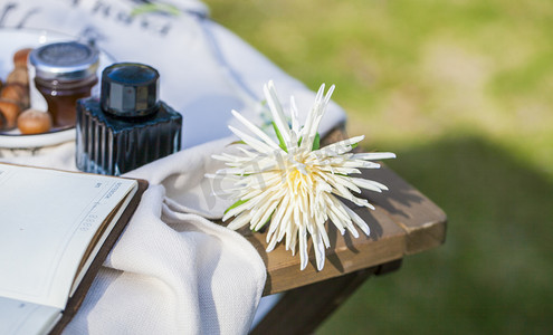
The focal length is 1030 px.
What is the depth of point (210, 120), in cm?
69.2
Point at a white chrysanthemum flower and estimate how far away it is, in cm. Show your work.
Location: (296, 180)
Endpoints: (234, 111), (354, 236)
Apparent size = √((354 - 234)² + (236 - 111)²) = 173 px
Actual size ≈ 9.1 cm
Distance from the camera = focal length · actual size / apparent size = 1030 · 9.1 / 173 = 54.2 cm
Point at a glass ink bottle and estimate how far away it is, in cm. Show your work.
Location: (125, 122)
Endpoints: (95, 172), (156, 70)
Apparent size = √((156 - 95)² + (172 - 70)²) = 119 px
Actual size ≈ 6.9 cm
Distance from the camera = focal length · actual size / apparent size = 1030 · 6.9 / 119 = 59.7 cm
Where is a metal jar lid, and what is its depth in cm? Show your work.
Location: (65, 61)
Endpoints: (30, 61), (98, 60)
Apparent size = √((98 - 30)² + (61 - 60)²) = 68 px
Actual size ≈ 4.2 cm
Distance from the camera = focal length · actual size / apparent size = 1030 · 4.2 / 68 = 63.6 cm
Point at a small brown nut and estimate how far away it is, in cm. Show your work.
Location: (34, 122)
Endpoints: (17, 122), (50, 121)
Apparent size = √((50 - 17)² + (122 - 121)²) = 33 px
Actual size ≈ 2.1 cm
Distance from the camera = focal length · actual size / apparent size = 1030 · 2.1 / 33 = 65.5 cm
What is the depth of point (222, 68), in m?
0.747
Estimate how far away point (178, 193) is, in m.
0.609
